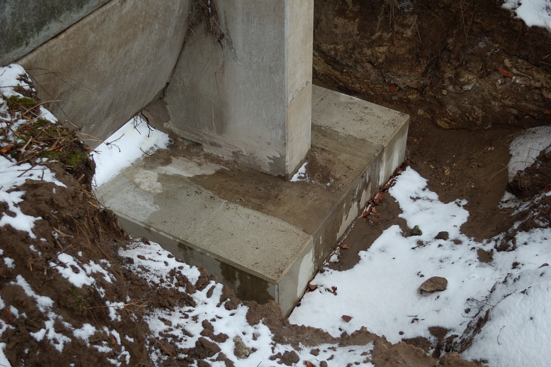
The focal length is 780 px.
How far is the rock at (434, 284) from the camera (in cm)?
398.3
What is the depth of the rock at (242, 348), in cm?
339.9
